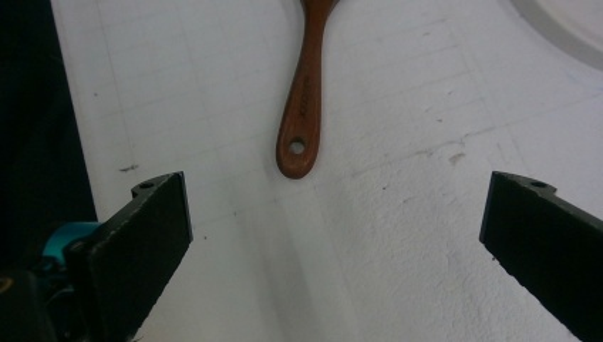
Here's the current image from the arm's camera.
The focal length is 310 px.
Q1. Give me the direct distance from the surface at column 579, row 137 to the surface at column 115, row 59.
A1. 290 mm.

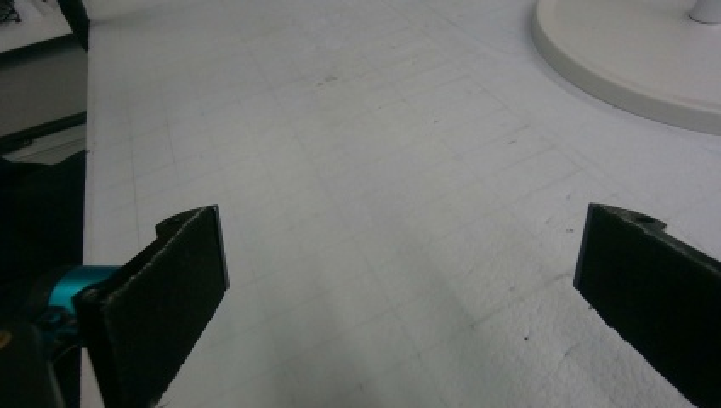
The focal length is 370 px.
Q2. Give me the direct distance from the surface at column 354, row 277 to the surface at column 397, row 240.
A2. 26 mm.

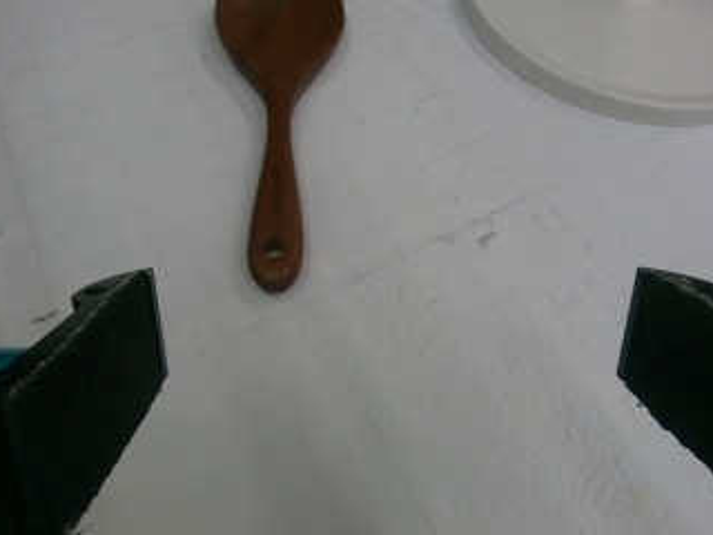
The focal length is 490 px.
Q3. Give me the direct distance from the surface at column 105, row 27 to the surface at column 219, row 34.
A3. 74 mm.

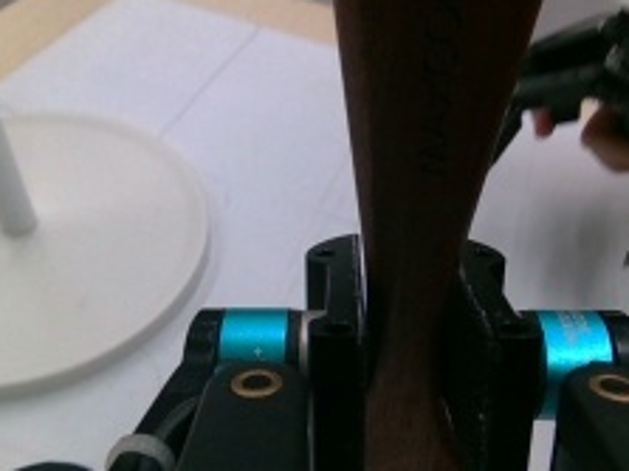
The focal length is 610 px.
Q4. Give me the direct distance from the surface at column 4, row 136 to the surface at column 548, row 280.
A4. 317 mm.

